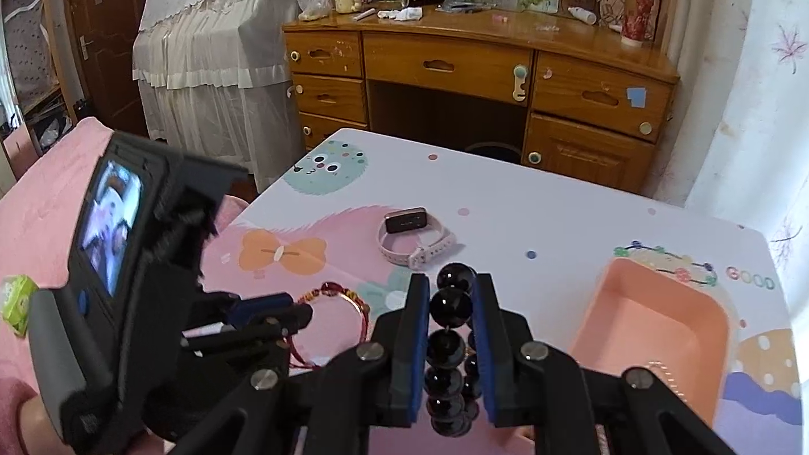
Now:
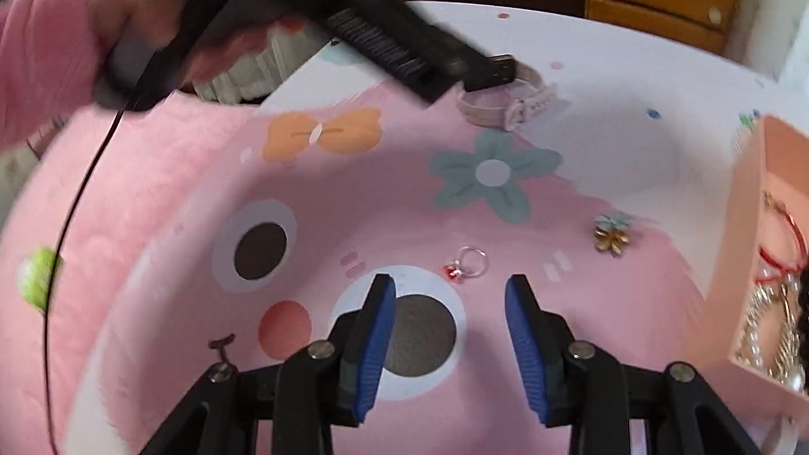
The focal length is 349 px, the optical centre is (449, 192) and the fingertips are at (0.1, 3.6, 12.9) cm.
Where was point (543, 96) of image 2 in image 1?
[441, 244]
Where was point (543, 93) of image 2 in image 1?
[443, 240]
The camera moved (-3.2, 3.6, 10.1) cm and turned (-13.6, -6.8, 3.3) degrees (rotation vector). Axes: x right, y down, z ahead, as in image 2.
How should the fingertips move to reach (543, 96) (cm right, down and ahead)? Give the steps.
Match in image 1: (441, 244)
Lens distortion: too large to triangulate
Depth: about 22.7 cm
Right of the camera: about 6.4 cm
Down from the camera: about -6.6 cm
From the fingertips = (right, down, depth) - fingertips = (6.4, -6.6, 22.7) - (0.1, 3.6, 12.9) = (6.3, -10.2, 9.8) cm
Is that point where the fingertips would close? no
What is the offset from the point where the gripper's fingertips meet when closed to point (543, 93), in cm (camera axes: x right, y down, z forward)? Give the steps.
Match in image 1: (443, 240)
Lens distortion: too large to triangulate
Depth: about 22.5 cm
Right of the camera: about 6.4 cm
Down from the camera: about -6.8 cm
From the fingertips = (right, down, depth) - fingertips = (6.4, -6.8, 22.5) - (0.1, 3.6, 12.9) = (6.3, -10.4, 9.6) cm
Is that point where the fingertips would close? no
